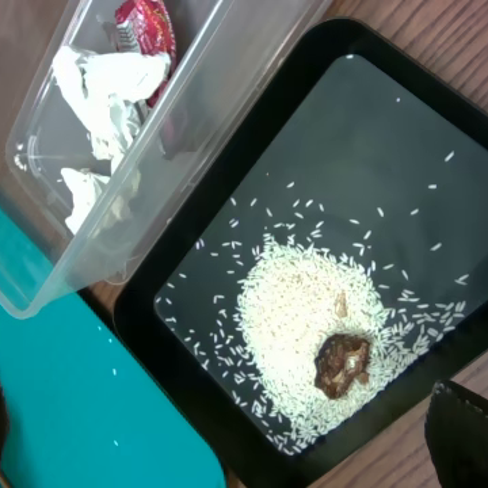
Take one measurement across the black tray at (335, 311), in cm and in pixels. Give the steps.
True span ≈ 29.2 cm
Edges: (226, 463), (480, 111)
Span in the image = √((480 − 226)² + (463 − 111)²) = 434 px
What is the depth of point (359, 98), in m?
0.28
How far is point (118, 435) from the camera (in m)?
0.41
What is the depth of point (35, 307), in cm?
29.5
